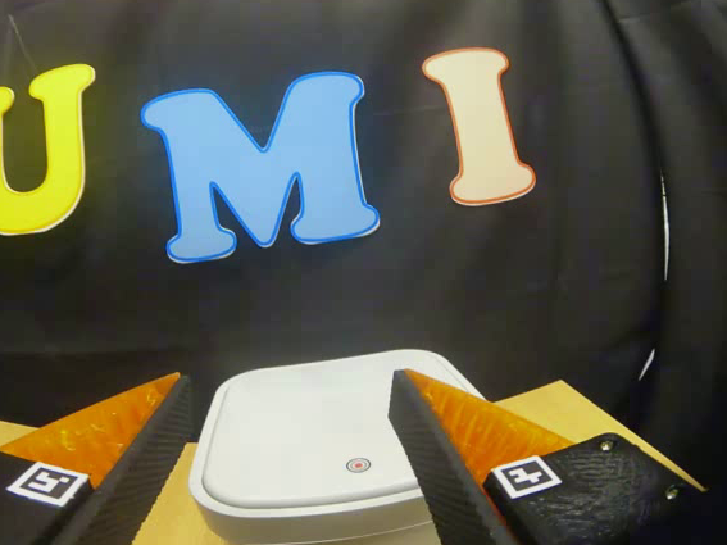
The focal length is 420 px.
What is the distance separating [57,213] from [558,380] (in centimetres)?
97.5

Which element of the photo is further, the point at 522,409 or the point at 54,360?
the point at 522,409

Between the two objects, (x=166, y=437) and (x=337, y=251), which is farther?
(x=337, y=251)

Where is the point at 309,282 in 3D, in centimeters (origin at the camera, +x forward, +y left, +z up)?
(62.8, 8.1, -1.9)

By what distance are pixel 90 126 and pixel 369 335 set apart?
0.58 metres

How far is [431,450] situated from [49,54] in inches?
29.44

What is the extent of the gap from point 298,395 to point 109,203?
0.44 m

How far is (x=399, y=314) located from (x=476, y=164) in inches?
11.96

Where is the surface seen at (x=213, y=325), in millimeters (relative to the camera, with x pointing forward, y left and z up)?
(609, 229, -99)

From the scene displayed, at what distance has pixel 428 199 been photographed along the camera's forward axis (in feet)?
2.10

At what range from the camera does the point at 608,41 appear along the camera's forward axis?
60.9 centimetres

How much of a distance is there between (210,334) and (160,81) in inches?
17.90

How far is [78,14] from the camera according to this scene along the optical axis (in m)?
0.42

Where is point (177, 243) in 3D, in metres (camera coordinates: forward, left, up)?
(0.565, 0.274, 0.044)

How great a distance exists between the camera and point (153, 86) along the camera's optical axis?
49.8 centimetres

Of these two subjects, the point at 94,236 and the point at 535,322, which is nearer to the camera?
the point at 94,236

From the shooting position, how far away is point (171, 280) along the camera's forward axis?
57.6 cm

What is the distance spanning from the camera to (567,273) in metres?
0.71

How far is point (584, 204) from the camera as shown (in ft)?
2.24

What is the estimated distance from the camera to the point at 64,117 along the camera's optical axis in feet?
1.52

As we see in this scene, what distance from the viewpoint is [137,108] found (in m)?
0.50
